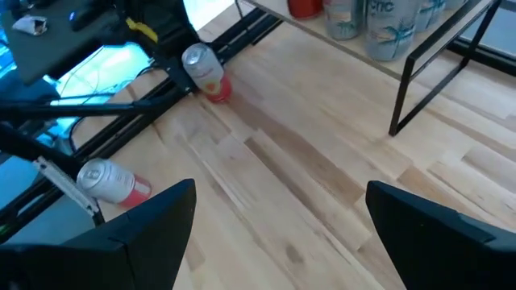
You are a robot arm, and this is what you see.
> How long is the canned beverage at 201,64, as best you can tell?
13.6 cm
> narrower than 10 cm, the canned beverage at 201,64? Yes or no?
yes
> Say how far the can at 391,13 is from the canned beverage at 201,64.
33.6 cm
> How far is the canned beverage at 201,64 from where the picture was taken?
49.9 cm
